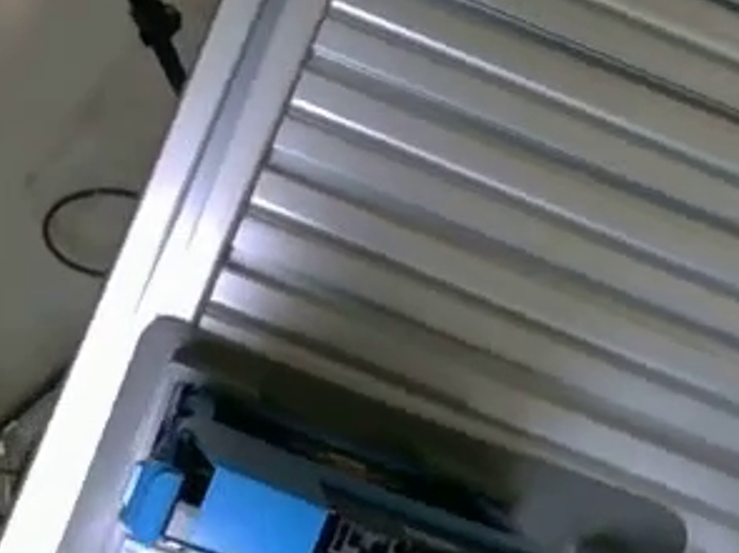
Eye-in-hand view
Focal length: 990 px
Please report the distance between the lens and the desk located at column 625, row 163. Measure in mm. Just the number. 386
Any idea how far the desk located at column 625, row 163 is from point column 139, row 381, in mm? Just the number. 199
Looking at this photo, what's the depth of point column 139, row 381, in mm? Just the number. 357
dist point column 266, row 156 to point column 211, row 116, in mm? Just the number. 25
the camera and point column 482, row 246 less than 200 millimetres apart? Nope
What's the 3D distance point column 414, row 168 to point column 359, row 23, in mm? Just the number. 59
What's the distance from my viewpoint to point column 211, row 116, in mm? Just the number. 364
